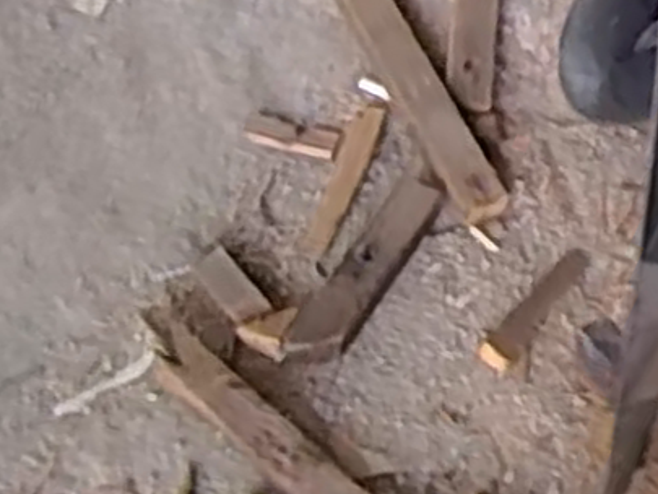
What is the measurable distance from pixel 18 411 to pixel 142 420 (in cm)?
7.1

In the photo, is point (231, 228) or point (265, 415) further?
point (231, 228)

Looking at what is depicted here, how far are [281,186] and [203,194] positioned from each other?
0.049 m

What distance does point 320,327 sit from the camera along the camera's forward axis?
659 millimetres

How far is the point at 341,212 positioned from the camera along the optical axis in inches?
28.19

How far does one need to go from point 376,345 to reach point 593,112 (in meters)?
0.216

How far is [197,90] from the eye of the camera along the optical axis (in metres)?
0.779

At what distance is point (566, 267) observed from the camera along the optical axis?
0.689 metres

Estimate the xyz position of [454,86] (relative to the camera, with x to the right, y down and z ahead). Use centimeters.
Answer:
(8.2, -10.5, 74.7)

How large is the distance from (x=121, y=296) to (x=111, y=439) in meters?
0.089

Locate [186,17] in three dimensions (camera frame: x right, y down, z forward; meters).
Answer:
(-0.096, -0.157, 0.808)

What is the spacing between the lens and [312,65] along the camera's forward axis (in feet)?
2.556

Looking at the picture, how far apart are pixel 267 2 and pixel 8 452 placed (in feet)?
1.139

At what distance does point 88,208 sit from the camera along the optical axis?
73.4 centimetres

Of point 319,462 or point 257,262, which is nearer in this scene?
point 319,462

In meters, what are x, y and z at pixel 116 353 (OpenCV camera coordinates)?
(-0.122, 0.062, 0.685)

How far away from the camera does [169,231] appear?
28.32 inches

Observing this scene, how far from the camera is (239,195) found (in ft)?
2.406

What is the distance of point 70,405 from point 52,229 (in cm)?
11.9

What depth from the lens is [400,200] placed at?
2.306 ft

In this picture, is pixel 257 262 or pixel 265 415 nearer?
pixel 265 415
